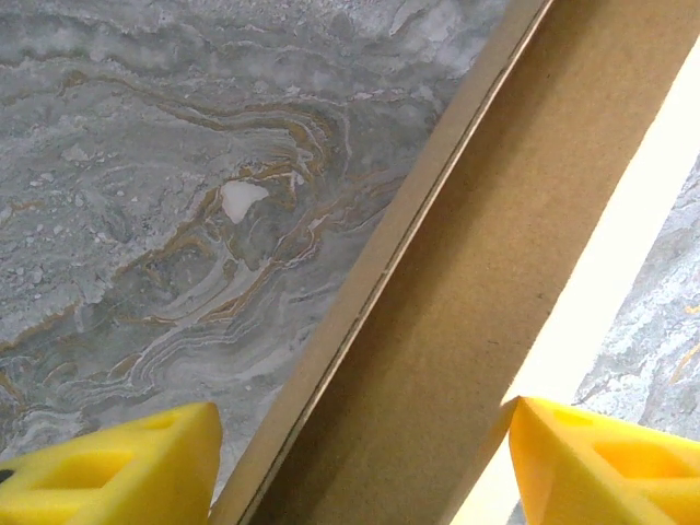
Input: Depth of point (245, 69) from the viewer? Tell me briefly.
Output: Depth: 20.2 centimetres.
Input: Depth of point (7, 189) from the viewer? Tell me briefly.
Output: Depth: 19.0 centimetres.
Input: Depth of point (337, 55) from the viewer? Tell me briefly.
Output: Depth: 20.7 centimetres.
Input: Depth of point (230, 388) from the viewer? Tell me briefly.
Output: Depth: 20.2 centimetres.
